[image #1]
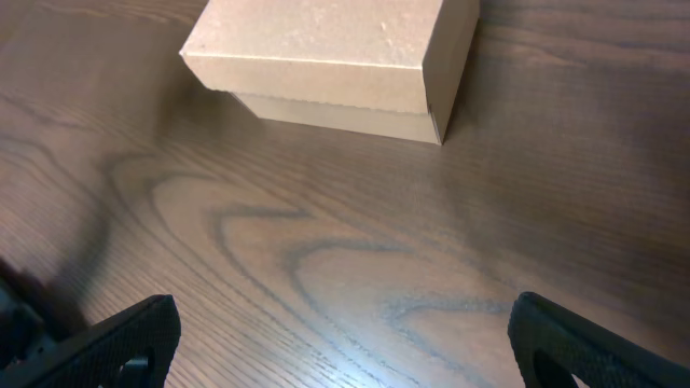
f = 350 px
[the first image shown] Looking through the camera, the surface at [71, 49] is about 0.570 meters away.
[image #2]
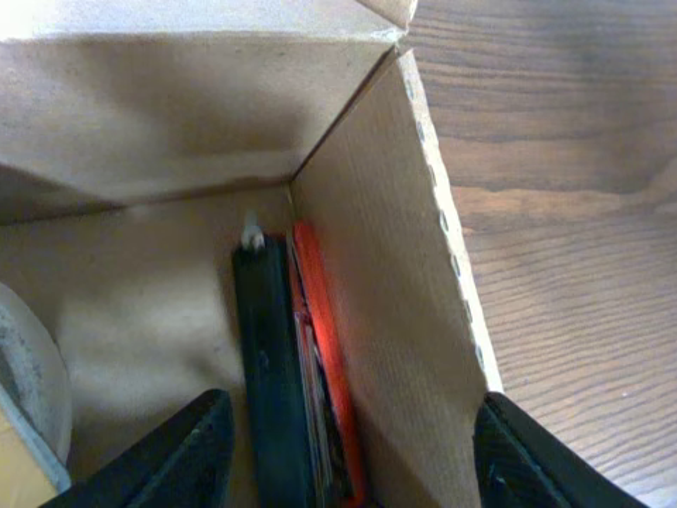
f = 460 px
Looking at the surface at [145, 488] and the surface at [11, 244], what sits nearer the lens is the surface at [145, 488].
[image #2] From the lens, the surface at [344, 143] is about 0.135 meters away.
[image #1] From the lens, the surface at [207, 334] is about 0.303 meters away.
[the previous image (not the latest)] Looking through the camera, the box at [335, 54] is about 0.215 meters away.
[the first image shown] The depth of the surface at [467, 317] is 0.236 meters.
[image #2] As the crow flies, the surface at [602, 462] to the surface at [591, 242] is 0.115 meters.
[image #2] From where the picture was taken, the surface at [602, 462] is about 0.227 meters away.
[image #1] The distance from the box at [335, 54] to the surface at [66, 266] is 0.402 meters.
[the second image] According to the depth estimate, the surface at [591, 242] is 0.249 meters from the camera.
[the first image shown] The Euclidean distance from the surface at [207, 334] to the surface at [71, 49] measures 0.554 meters.
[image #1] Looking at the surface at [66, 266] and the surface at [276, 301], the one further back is the surface at [66, 266].
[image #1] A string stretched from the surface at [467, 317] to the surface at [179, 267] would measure 0.265 meters.
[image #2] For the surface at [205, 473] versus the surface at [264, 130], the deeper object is the surface at [264, 130].
